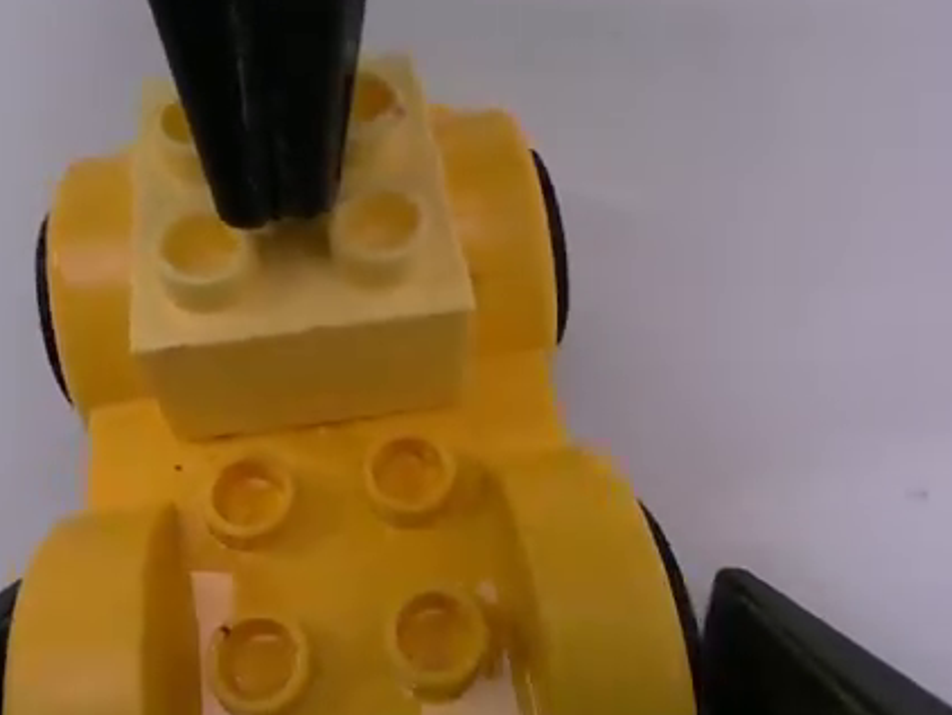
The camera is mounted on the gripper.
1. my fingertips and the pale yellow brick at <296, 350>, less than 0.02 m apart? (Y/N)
N
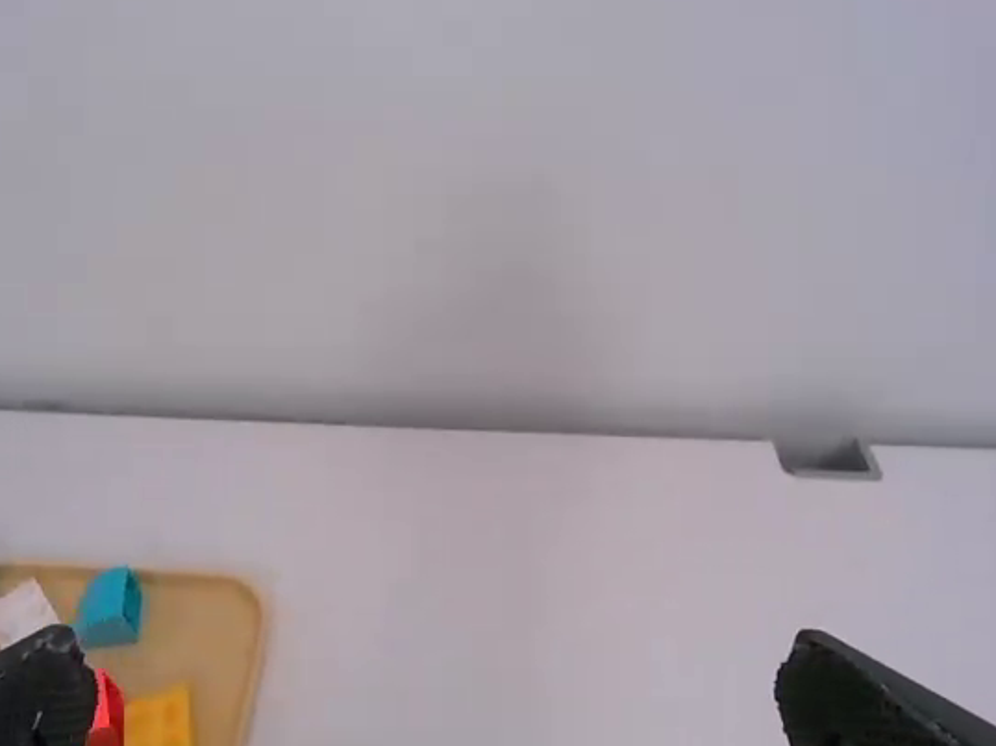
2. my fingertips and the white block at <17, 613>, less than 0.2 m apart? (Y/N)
N
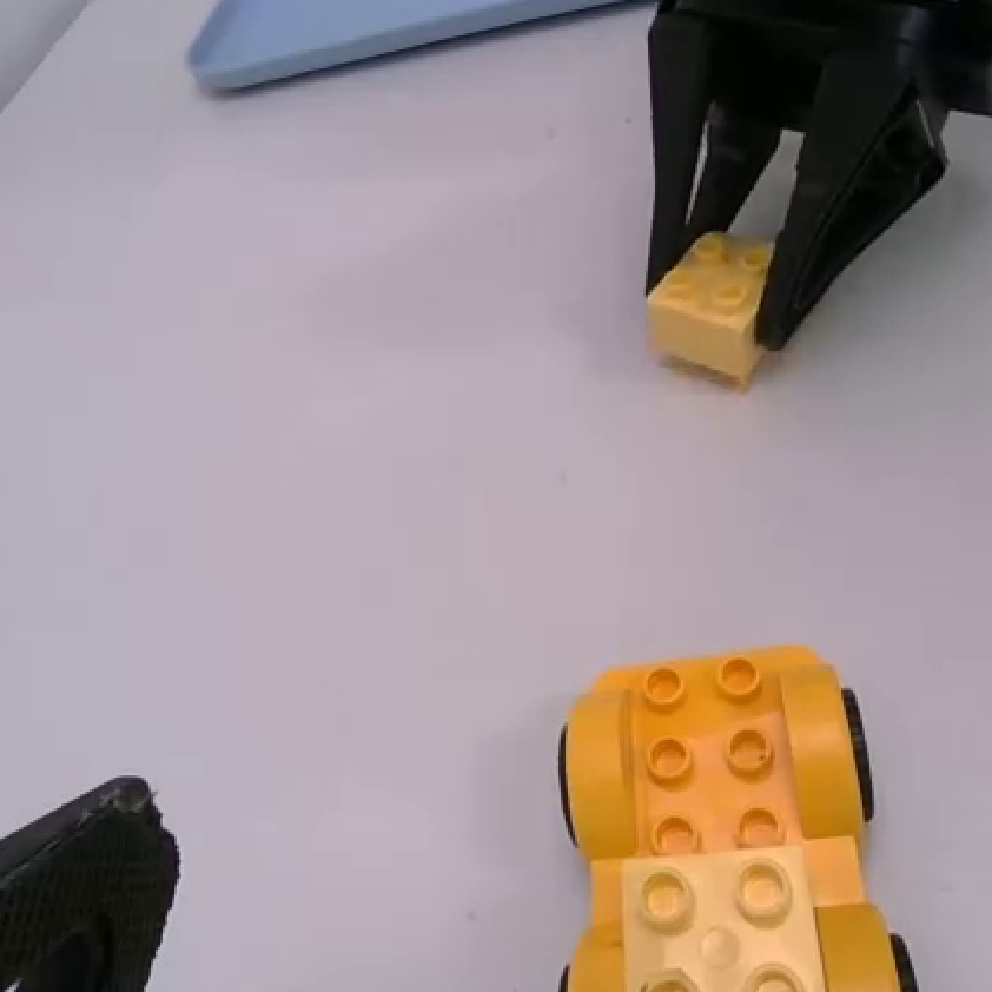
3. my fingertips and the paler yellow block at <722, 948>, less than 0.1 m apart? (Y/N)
Y
